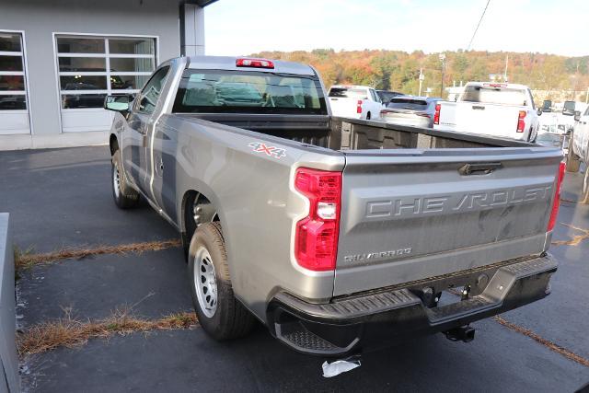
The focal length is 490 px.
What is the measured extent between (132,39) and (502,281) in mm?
12893

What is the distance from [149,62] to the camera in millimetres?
13812

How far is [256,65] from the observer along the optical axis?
4934mm

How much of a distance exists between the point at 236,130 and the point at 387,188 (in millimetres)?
1177

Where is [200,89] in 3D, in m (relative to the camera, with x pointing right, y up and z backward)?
(-0.92, 1.04, -4.77)

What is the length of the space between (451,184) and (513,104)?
12.3 m

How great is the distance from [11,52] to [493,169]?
41.8 ft

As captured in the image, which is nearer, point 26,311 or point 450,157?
point 450,157

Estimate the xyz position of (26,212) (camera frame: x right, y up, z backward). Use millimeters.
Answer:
(-3671, -214, -6664)

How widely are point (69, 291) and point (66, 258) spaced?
889mm

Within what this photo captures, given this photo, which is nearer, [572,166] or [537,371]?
[537,371]

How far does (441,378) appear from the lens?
3.23m

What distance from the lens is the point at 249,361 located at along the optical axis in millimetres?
3316

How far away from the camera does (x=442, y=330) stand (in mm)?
2719

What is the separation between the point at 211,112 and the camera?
15.7ft

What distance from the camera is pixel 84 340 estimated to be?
3.48 meters

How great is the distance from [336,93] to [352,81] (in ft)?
188

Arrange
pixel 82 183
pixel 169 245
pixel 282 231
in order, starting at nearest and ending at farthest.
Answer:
pixel 282 231 < pixel 169 245 < pixel 82 183

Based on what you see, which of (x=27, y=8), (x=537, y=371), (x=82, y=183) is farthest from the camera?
(x=27, y=8)

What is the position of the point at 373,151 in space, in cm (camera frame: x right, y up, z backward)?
(40, 23, -245)

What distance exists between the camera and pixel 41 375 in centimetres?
306

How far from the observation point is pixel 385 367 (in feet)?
11.0

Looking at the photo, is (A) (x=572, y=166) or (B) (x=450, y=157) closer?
(B) (x=450, y=157)
